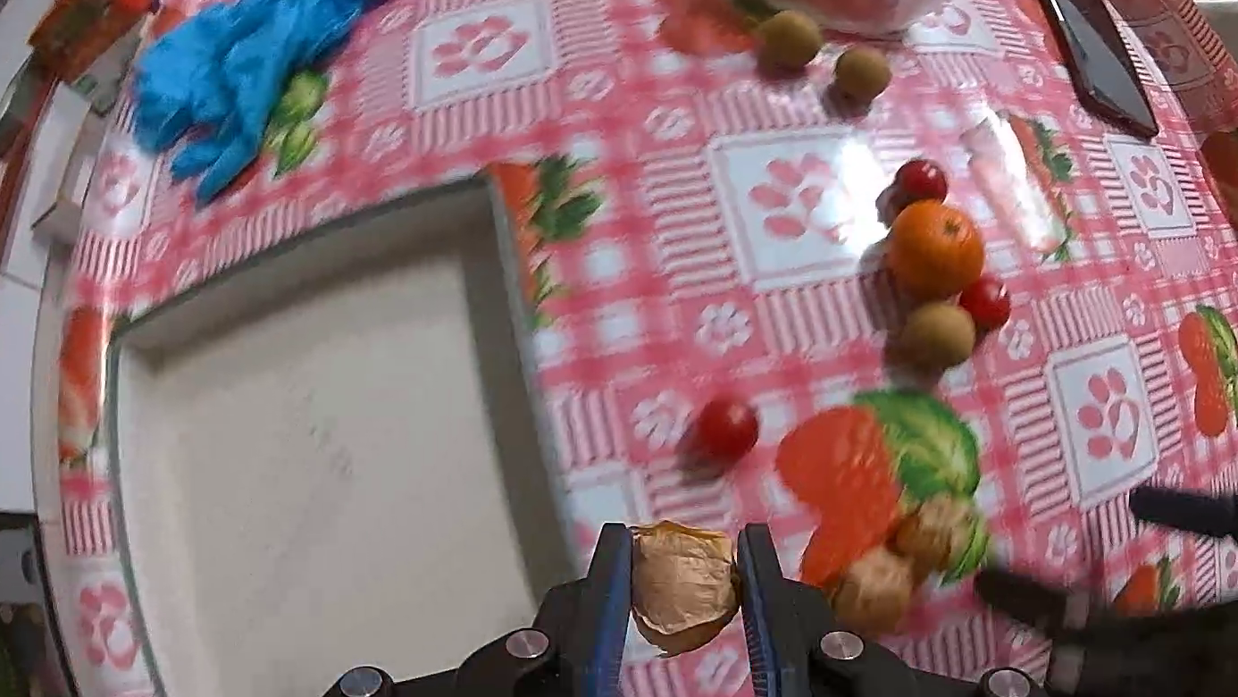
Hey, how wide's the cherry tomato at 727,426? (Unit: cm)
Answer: Just about 2.2cm.
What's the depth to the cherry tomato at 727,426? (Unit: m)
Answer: Maybe 0.182m.
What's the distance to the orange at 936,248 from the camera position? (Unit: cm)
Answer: Roughly 18.5cm from the viewpoint.
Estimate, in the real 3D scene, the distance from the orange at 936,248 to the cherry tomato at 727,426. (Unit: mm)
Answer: Roughly 102mm.
